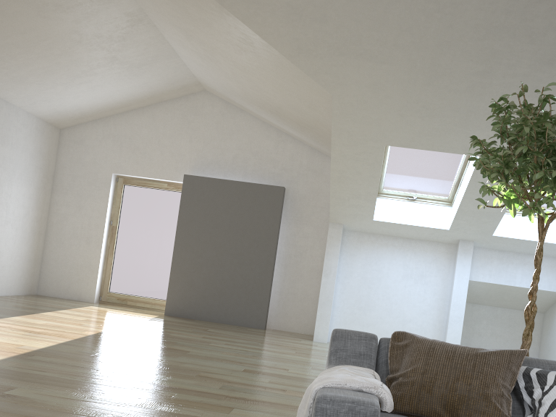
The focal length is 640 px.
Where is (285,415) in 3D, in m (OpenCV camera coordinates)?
(0.05, 1.32, 4.01)

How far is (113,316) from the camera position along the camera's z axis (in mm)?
8859

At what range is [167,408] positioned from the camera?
378 cm

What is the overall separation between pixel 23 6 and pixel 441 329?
6595mm

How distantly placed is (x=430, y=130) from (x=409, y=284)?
2.95 meters

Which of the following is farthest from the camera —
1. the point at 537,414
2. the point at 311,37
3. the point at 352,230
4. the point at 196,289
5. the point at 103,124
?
the point at 103,124

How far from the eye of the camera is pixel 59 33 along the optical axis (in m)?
7.80

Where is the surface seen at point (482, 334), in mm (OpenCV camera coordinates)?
(3171, 1952, 9726)

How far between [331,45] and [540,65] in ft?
6.15

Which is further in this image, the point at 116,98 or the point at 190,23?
the point at 116,98

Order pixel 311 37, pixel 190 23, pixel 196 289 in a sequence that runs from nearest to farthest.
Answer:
pixel 311 37 → pixel 190 23 → pixel 196 289

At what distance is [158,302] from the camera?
1061cm

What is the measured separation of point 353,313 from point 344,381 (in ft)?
23.7

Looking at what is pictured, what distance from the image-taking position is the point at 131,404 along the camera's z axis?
3.77 m

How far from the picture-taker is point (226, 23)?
6316 millimetres

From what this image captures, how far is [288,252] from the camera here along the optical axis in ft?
33.6

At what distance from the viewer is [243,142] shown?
10550 millimetres

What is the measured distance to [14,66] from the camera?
8.35 meters

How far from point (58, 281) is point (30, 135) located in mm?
2385

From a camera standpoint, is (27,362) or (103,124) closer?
(27,362)

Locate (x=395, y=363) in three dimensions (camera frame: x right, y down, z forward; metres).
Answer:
(0.49, 0.64, 2.59)

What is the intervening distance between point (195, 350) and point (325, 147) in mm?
4314
